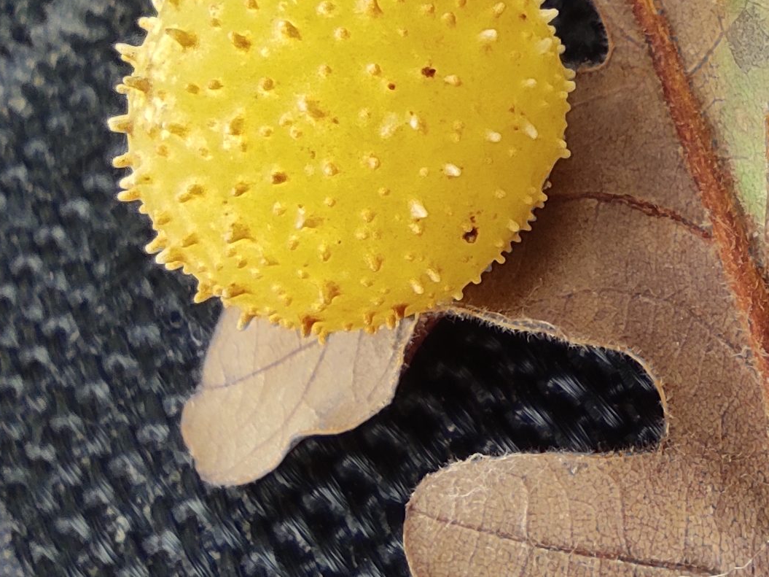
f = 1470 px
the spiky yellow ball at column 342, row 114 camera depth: 2.4 in
